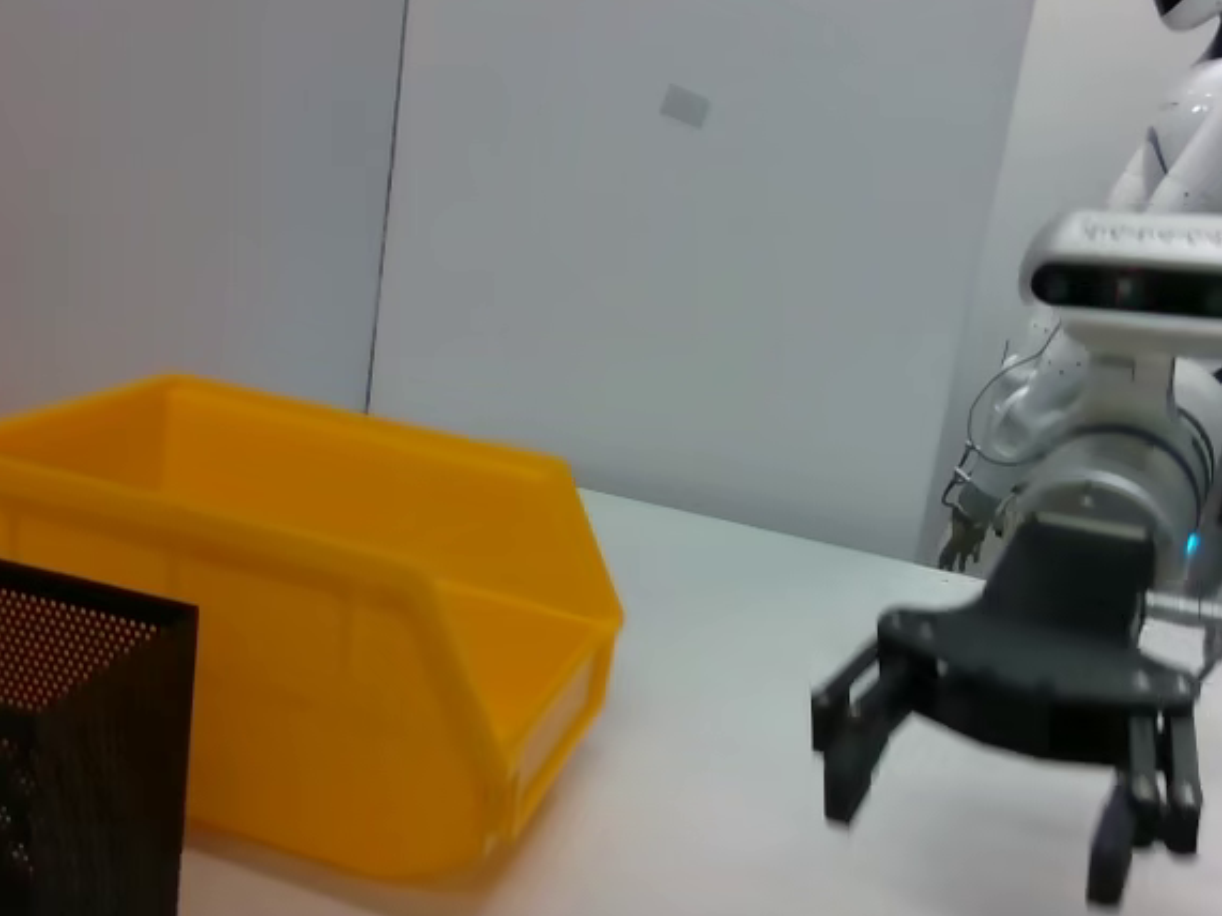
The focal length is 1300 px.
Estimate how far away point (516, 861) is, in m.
0.466
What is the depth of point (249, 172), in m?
0.730
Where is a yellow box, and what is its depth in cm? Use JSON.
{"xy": [414, 617], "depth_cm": 40.1}
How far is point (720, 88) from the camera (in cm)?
85.4
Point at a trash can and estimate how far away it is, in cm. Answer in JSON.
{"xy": [33, 814], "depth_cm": 30.9}
